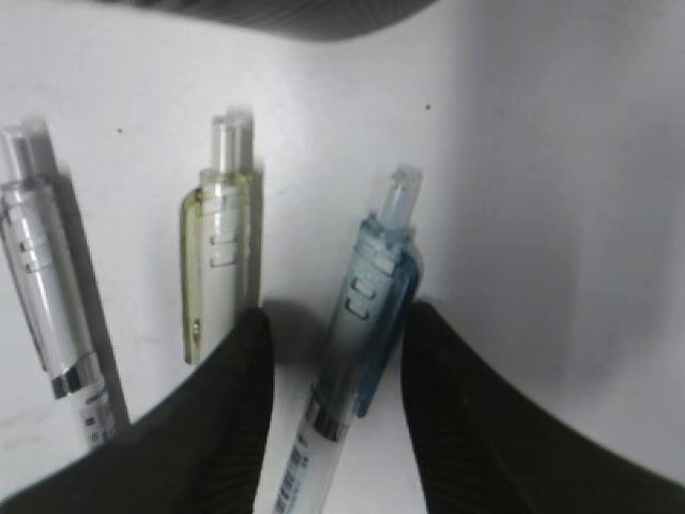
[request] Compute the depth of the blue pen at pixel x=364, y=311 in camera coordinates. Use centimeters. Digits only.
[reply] 10.8
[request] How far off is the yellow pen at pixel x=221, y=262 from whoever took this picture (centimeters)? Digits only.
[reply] 10.8
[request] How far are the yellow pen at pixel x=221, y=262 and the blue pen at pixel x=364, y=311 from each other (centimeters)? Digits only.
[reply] 3.1
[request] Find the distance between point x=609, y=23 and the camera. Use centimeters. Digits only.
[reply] 8.7
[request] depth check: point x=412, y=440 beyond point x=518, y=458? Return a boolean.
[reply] true
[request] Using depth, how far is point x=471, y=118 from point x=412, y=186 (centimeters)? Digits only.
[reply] 1.6
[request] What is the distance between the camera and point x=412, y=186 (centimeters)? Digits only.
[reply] 10.0
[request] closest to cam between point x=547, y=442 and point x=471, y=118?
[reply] point x=547, y=442
